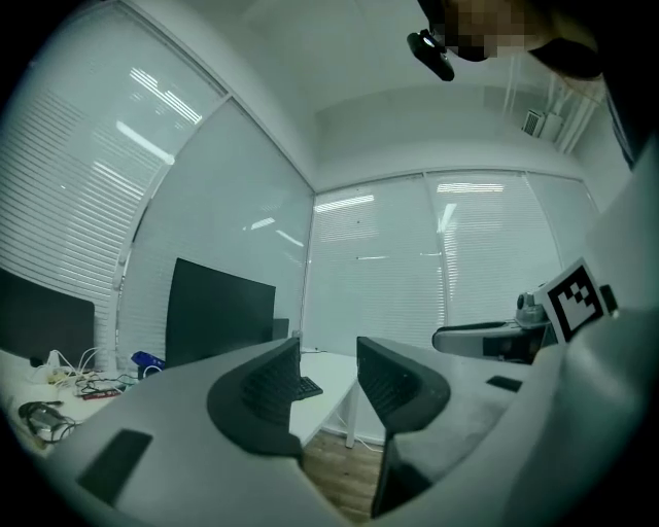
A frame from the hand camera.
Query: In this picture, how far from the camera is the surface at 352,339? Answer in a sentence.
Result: The distance from the camera to the surface at 352,339 is 1139 millimeters.
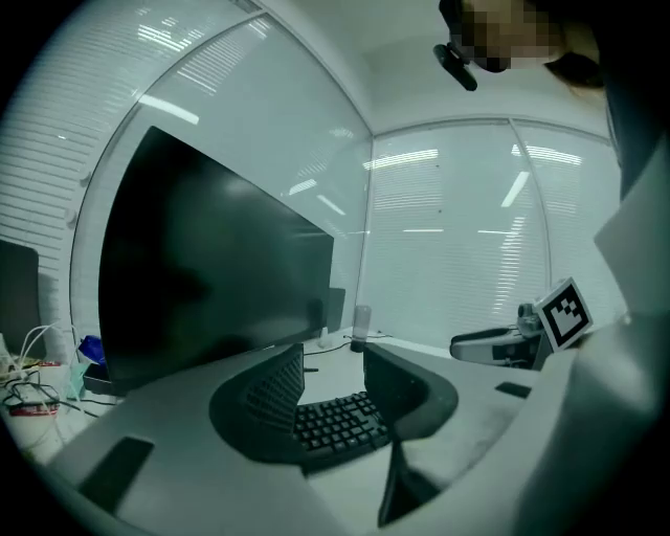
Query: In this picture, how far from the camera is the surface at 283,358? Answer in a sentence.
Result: The distance from the camera to the surface at 283,358 is 77 millimeters.
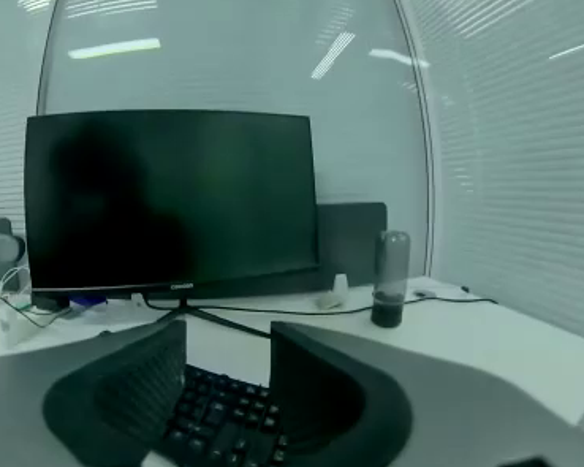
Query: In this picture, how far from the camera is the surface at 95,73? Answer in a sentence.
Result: The distance from the camera to the surface at 95,73 is 424 millimeters.
